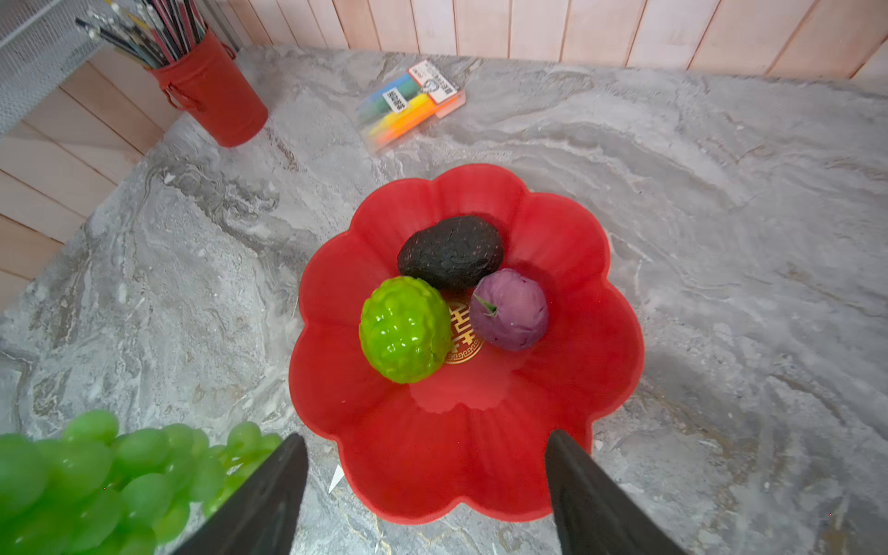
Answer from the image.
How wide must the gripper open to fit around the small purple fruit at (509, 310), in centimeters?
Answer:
about 5.9 centimeters
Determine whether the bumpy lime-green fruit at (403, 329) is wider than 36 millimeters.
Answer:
yes
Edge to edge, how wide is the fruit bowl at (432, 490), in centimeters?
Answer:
about 24.4 centimeters
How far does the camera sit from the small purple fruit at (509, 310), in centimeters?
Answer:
about 21.9 centimeters
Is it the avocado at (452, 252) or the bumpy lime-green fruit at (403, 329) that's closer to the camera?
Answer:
the bumpy lime-green fruit
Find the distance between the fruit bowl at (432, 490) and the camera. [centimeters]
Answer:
about 19.4 centimeters
